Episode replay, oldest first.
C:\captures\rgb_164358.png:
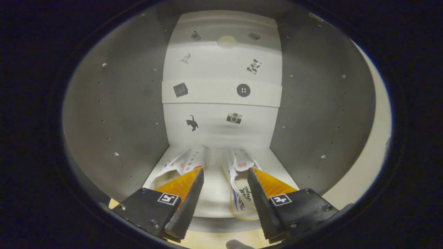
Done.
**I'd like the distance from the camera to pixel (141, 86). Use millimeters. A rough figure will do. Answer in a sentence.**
I'd say 176 millimeters.

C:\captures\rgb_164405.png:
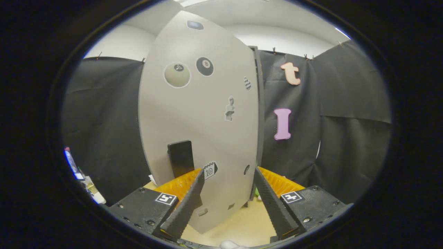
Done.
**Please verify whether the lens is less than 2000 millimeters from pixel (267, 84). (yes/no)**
yes

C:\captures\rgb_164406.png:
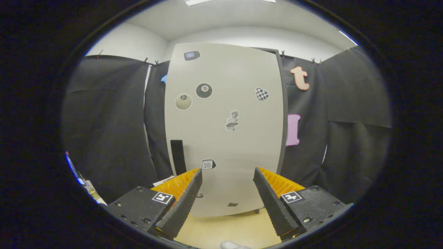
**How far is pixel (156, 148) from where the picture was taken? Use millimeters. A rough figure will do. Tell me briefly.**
871 millimeters, roughly.

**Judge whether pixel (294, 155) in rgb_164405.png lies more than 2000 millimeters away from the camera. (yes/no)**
no

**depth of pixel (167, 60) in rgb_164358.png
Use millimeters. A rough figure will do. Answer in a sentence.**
Its depth is about 243 millimeters.

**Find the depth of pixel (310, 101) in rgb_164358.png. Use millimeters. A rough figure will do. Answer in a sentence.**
Pixel (310, 101) in rgb_164358.png sits about 176 millimeters away.

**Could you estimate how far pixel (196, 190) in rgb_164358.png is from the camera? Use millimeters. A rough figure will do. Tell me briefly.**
Estimated at 103 millimeters.

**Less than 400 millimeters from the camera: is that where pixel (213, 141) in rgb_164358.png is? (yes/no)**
yes

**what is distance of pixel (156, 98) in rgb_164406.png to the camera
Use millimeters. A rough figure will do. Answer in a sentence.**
The depth is 819 millimeters.

